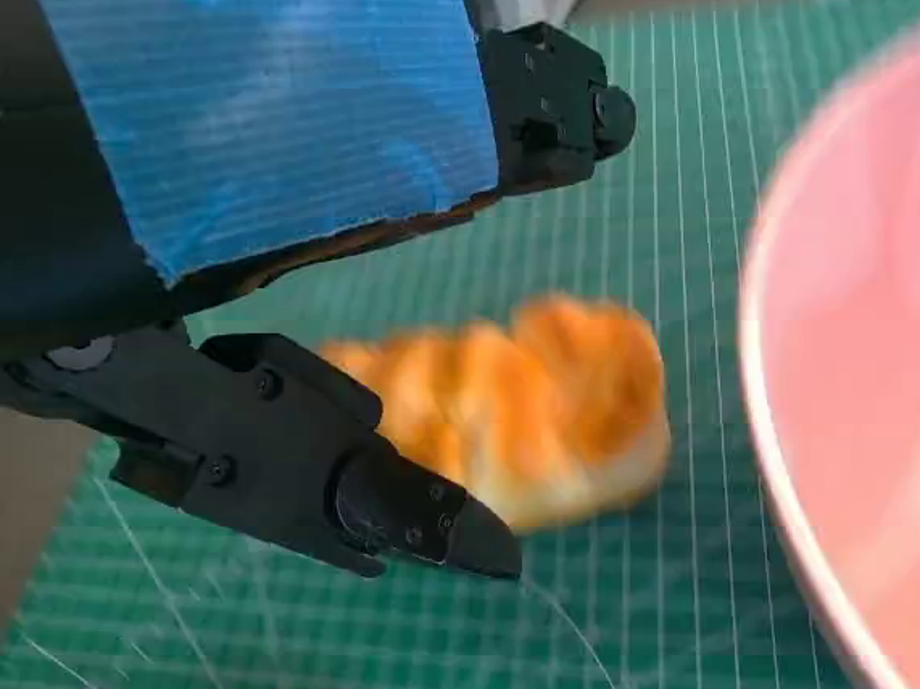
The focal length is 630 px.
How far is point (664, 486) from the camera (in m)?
0.20
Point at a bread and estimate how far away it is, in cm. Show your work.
Location: (542, 412)
Endpoints: (484, 322), (528, 530)
Size in the image = √((528 - 484)² + (530 - 322)²) = 213 px
Real size ≈ 6.0 cm
Distance from the camera = focal length × real size / size in the image = 630 × 6.0 / 213 = 17.7 cm
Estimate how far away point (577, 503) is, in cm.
17.1
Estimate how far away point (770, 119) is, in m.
0.28
